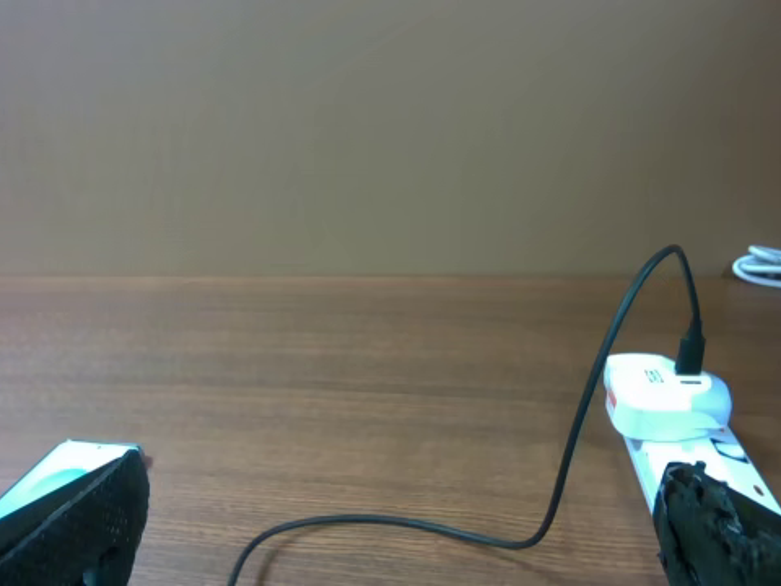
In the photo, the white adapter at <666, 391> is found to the right of the gripper.
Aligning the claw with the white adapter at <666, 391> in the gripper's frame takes 0.162 m right and 0.121 m down.
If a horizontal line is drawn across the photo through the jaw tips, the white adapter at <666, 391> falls above it.
